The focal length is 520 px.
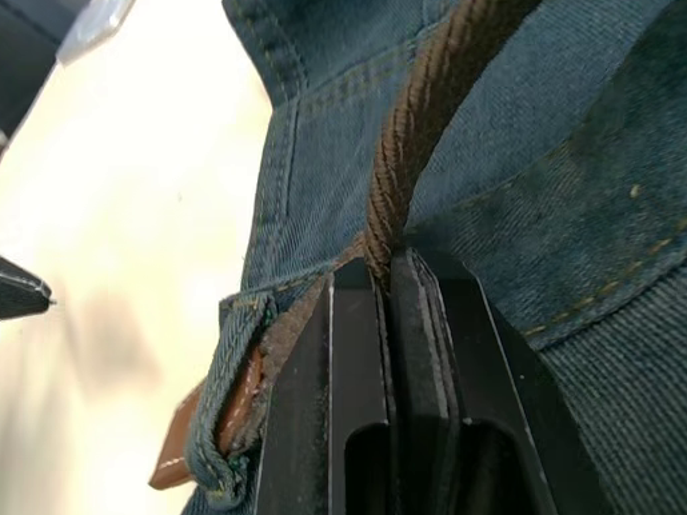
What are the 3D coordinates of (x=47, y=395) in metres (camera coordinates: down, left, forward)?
(0.071, 0.151, 0.268)

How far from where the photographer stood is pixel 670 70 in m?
0.087

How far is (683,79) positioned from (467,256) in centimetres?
4.8

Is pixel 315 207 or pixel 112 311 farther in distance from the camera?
pixel 112 311

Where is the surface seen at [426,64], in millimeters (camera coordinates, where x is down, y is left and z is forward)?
(-27, -12, 73)

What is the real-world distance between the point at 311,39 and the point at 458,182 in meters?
0.120

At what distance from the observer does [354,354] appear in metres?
0.065

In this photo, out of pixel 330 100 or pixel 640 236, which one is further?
pixel 330 100

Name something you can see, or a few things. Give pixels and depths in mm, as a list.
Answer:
- braided belt (438, 86): 74 mm

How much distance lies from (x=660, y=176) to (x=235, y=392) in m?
0.099

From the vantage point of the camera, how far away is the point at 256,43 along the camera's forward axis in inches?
8.47

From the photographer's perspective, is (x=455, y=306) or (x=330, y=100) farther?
(x=330, y=100)

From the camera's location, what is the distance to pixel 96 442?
0.212 m

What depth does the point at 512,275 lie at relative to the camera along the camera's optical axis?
0.317 ft

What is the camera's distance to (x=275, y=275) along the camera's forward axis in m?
0.160

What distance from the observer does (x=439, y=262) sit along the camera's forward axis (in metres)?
0.083

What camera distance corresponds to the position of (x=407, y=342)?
0.066 m

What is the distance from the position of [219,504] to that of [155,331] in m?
0.115
